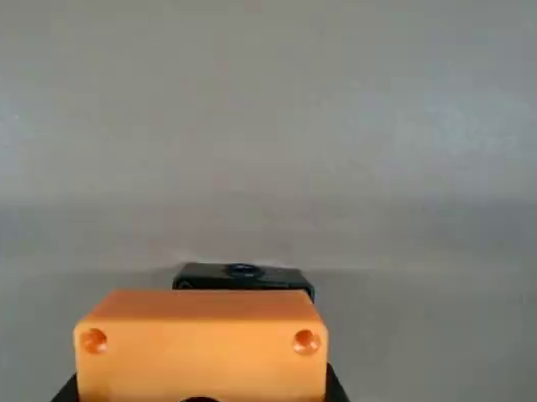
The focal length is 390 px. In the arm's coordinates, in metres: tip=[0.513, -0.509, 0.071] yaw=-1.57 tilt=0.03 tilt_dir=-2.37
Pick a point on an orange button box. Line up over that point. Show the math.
Orange button box: pixel (202, 375)
Where the gripper would land: (216, 313)
Gap right in the image ≈ -0.001 m
Gap up in the image ≈ 0.017 m, after correcting for the viewing angle (in raw pixels, the point is below the landing spot)
Image right, in the arm's axes = (cos(yaw), sin(yaw)) = (cos(-1.57), sin(-1.57)) = (0.001, -1.000)
Image up, in the arm's axes = (-sin(yaw), cos(yaw)) = (1.000, 0.001)
Move = gap right · image right + gap up · image up = -0.001 · (0.001, -1.000) + 0.017 · (1.000, 0.001) = (0.017, 0.001) m
Target = tip + move = (0.513, -0.509) + (0.017, 0.001) = (0.530, -0.508) m
Length of the move = √(0.017² + 0.001²) = 0.017 m
Lined up to begin with (within 0.02 m)? 0.017 < 0.02, so yes
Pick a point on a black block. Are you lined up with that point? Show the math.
Black block: pixel (243, 275)
Where the gripper would land: (216, 313)
Gap right in the image ≈ 0.015 m
Gap up in the image ≈ 0.028 m
Image right, in the arm's axes = (cos(yaw), sin(yaw)) = (cos(-1.57), sin(-1.57)) = (0.001, -1.000)
Image up, in the arm's axes = (-sin(yaw), cos(yaw)) = (1.000, 0.001)
Move = gap right · image right + gap up · image up = 0.015 · (0.001, -1.000) + 0.028 · (1.000, 0.001) = (0.028, -0.015) m
Target = tip + move = (0.513, -0.509) + (0.028, -0.015) = (0.541, -0.524) m
Length of the move = √(0.028² + (-0.015)²) = 0.032 m
Lined up (within 0.02 m)? 0.032 ≥ 0.02, so no
